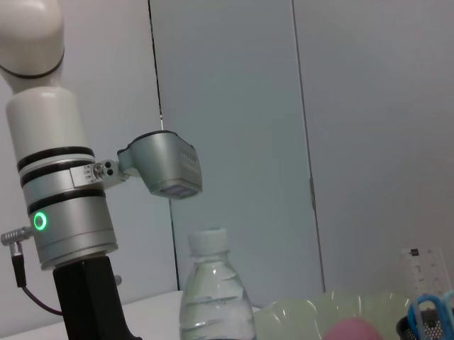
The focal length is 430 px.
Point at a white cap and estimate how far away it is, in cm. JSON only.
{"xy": [206, 242], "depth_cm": 33.0}
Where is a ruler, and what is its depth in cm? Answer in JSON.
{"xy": [426, 273], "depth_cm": 31.2}
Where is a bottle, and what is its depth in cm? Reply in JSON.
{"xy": [216, 309], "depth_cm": 32.3}
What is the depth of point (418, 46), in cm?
49.0
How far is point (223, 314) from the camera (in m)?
0.32
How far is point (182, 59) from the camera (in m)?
0.85
